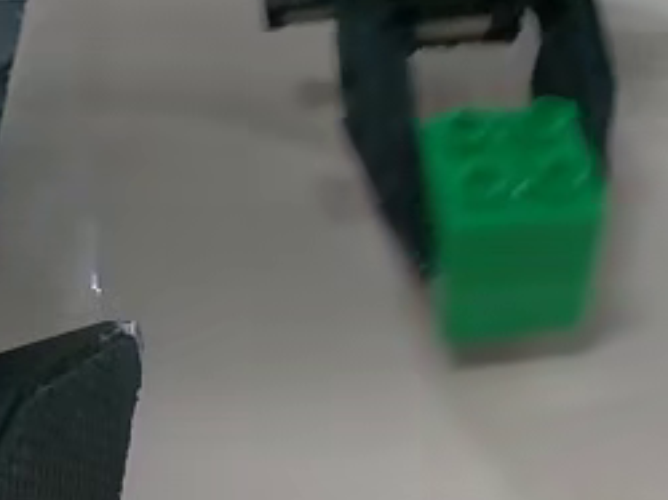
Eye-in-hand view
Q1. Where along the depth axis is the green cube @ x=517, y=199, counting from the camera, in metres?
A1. 0.20 m.

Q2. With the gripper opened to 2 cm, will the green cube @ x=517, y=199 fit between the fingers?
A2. No.

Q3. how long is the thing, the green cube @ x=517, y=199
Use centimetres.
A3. 5 cm.

